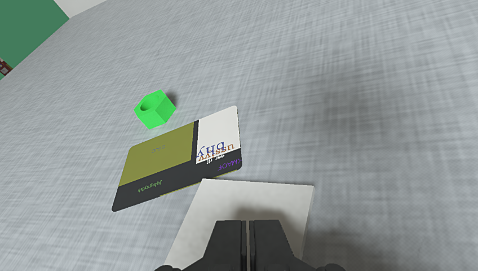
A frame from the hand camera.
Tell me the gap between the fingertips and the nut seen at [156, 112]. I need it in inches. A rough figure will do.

5 inches

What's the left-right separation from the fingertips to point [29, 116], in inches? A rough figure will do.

11 inches left

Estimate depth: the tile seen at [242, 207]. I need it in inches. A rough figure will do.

5 inches

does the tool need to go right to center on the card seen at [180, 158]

no

